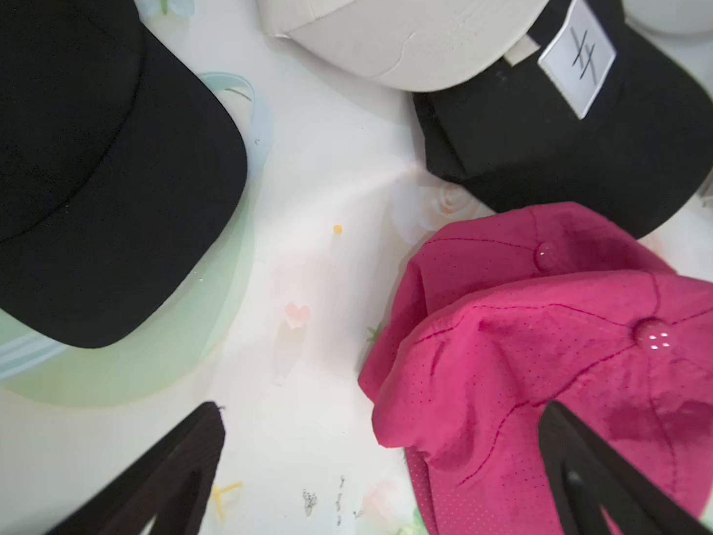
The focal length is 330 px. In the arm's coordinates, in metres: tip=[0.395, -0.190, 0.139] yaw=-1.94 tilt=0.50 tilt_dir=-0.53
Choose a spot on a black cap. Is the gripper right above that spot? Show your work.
Black cap: at (627, 160)
Spot straight below the gripper: (368, 316)
Offset right in the picture ≈ 0.178 m
Offset up in the picture ≈ 0.101 m
Picture right, in the arm's axes = (cos(yaw), sin(yaw)) = (cos(-1.94), sin(-1.94)) = (-0.361, -0.933)
Picture up, in the arm's axes = (-sin(yaw), cos(yaw)) = (0.933, -0.361)
Move = offset right × picture right + offset up × picture up = 0.178 × (-0.361, -0.933) + 0.101 × (0.933, -0.361) = (0.030, -0.203) m
Target = tip + move = (0.395, -0.190) + (0.030, -0.203) = (0.425, -0.393) m
Length of the move = √(0.030² + (-0.203)²) = 0.205 m
Lined up (within 0.02 m)? 0.205 ≥ 0.02, so no
